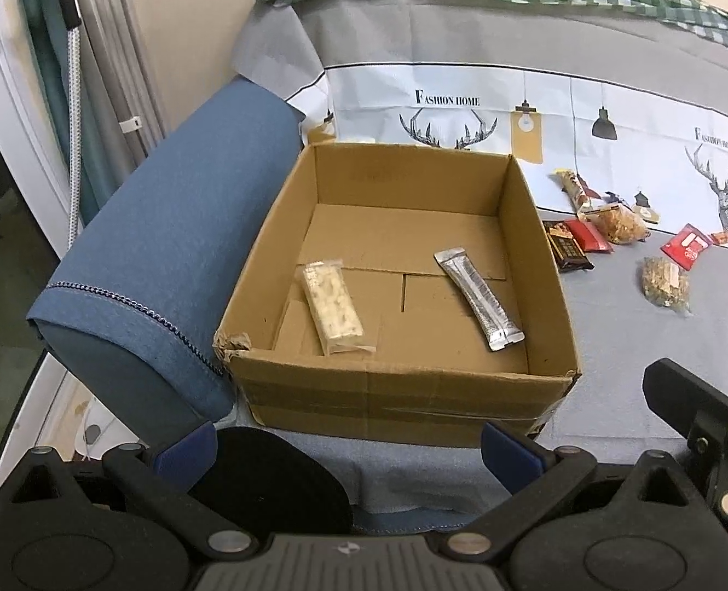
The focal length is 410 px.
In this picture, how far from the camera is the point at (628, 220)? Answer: 52.6 centimeters.
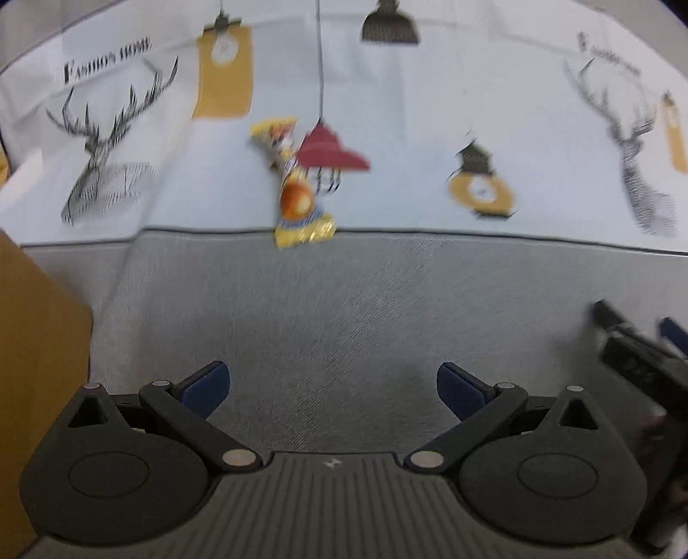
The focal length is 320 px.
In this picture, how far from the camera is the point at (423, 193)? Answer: 22.4 centimeters.
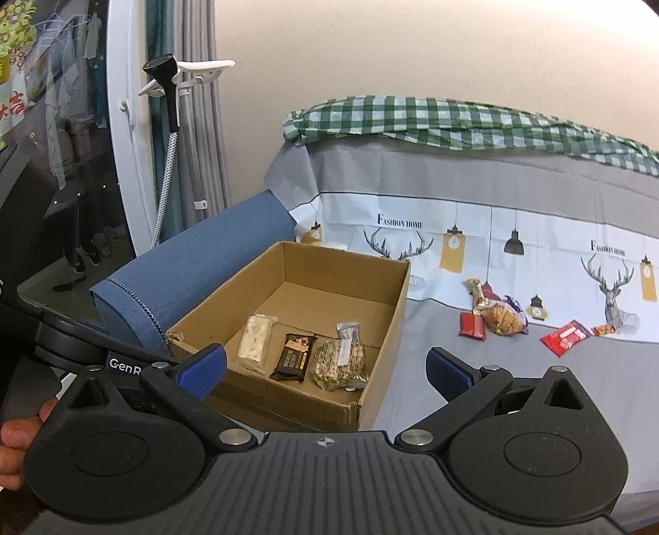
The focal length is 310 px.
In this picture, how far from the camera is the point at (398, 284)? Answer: 57.5 centimeters.
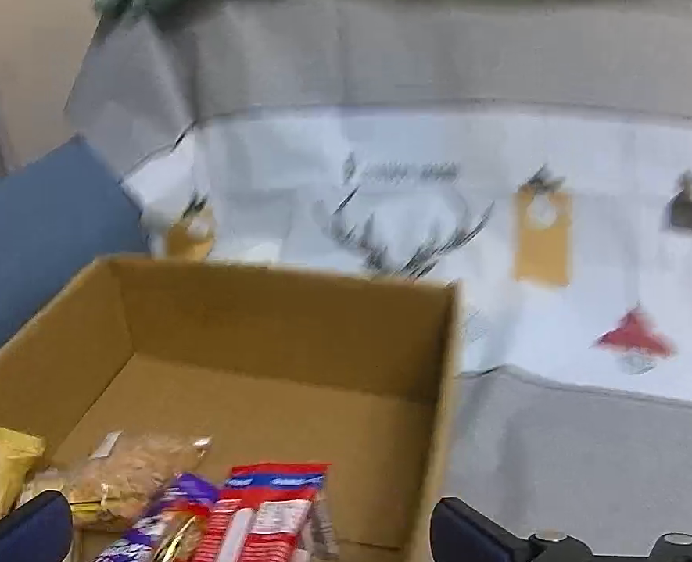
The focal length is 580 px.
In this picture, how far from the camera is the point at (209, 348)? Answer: 44.7 centimeters.
